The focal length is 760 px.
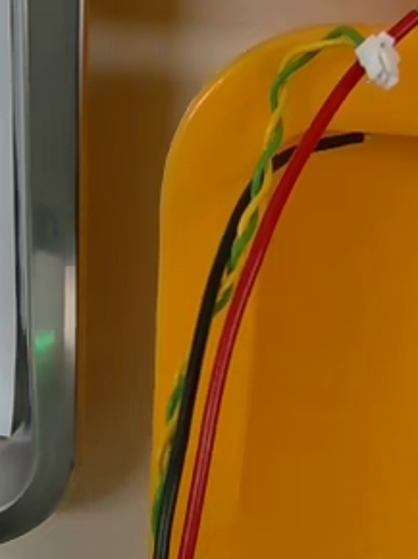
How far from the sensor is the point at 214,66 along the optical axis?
0.590 feet

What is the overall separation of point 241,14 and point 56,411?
3.96 inches

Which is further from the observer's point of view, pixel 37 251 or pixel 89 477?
pixel 89 477

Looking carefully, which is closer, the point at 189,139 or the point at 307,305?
the point at 189,139

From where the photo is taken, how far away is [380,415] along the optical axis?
0.675ft

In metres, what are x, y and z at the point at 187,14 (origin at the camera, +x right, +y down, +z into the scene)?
(-0.005, -0.060, 0.177)

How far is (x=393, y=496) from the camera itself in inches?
8.43

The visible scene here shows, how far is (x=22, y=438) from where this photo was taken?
20.2cm

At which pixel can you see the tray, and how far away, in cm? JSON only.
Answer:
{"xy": [43, 97], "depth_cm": 15.2}

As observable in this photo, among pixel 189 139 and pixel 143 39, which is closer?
pixel 189 139

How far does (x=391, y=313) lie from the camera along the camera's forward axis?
196mm

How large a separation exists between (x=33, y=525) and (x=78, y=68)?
111 millimetres

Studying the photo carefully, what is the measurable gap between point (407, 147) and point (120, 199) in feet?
0.23

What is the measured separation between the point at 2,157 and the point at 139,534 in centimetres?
11.9

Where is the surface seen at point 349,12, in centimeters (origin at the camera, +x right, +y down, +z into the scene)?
(3.1, -5.9, 17.5)

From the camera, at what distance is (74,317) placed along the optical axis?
0.550 feet

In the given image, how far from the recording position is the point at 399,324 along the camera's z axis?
197mm

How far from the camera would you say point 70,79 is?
15.0 centimetres
